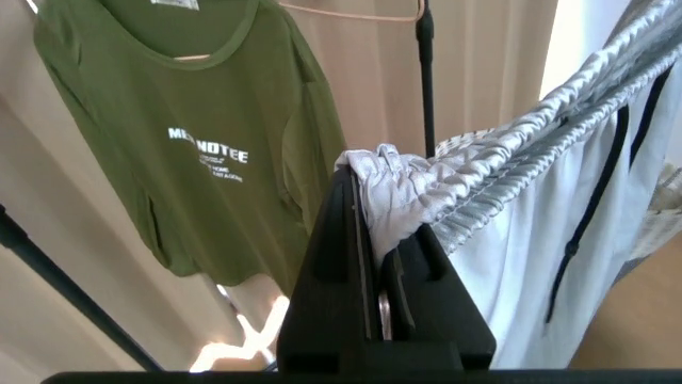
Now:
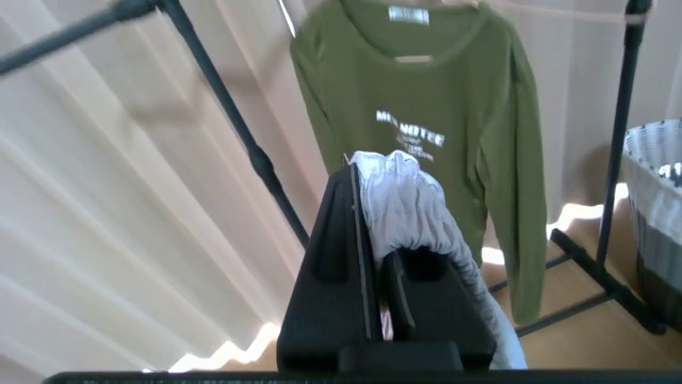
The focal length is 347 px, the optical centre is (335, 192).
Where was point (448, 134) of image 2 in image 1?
[250, 150]
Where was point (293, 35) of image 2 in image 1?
[36, 26]
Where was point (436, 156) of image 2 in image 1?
[244, 176]
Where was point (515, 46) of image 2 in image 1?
[295, 36]
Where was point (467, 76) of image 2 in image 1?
[253, 75]
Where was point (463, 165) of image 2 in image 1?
[275, 184]
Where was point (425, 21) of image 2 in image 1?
[194, 5]
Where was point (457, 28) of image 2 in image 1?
[230, 16]
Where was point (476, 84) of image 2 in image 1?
[265, 85]
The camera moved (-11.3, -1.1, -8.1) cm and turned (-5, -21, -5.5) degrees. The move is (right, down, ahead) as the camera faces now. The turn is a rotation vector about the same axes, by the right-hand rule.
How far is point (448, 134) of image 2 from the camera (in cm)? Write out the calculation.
Match in image 1: (250, 150)
Lens distortion: small
Corrected for the turn = (250, 150) rotated by (5, 21, 5.5) degrees = (385, 118)
Parallax in x = 385 - 448 = -63 px
Pixels from centre = 385 - 335 = 50 px
Depth = (focal length · move right - pixels from centre · move ahead) / parallax = (347 · (-11.3) - 50 · (-8.1)) / (-63) = (-3921.1 - (-405)) / (-63) = -3516.1 / (-63) = 55.8 cm
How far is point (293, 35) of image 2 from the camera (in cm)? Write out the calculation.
Match in image 1: (36, 26)
Lens distortion: small
Corrected for the turn = (36, 26) rotated by (5, 21, 5.5) degrees = (217, 6)
Parallax in x = 217 - 293 = -76 px
Pixels from centre = 217 - 335 = -118 px
Depth = (focal length · move right - pixels from centre · move ahead) / parallax = (347 · (-11.3) - (-118) · (-8.1)) / (-76) = (-3921.1 - 955.8) / (-76) = -4876.9 / (-76) = 64.2 cm
